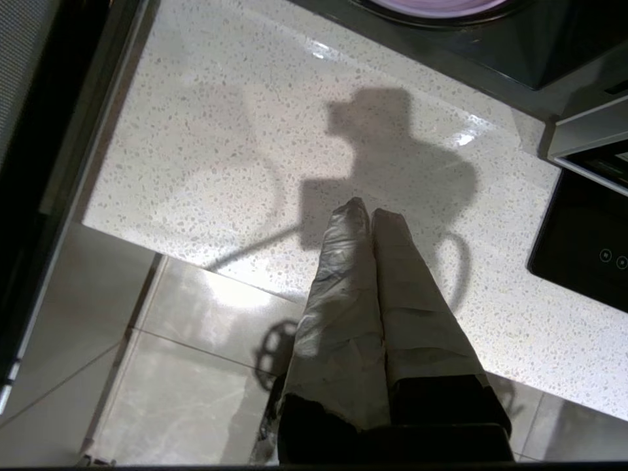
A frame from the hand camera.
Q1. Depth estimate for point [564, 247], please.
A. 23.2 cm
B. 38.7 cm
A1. B. 38.7 cm

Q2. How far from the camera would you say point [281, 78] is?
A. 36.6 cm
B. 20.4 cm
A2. A. 36.6 cm

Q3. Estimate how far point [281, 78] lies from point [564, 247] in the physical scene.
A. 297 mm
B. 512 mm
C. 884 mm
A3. A. 297 mm

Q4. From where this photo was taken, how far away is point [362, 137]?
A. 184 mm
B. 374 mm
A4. B. 374 mm

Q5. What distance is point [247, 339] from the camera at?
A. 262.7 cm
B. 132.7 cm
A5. B. 132.7 cm

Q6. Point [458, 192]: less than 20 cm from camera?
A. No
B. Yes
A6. A. No

